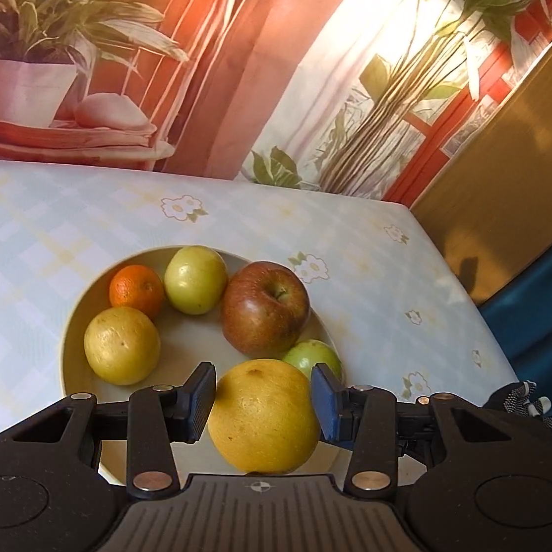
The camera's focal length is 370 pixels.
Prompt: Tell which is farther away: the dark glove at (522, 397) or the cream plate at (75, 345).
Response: the dark glove

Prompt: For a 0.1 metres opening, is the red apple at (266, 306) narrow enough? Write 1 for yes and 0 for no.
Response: 1

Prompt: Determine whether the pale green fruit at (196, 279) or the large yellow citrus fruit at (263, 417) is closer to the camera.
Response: the large yellow citrus fruit

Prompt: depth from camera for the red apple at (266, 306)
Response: approx. 0.235 metres

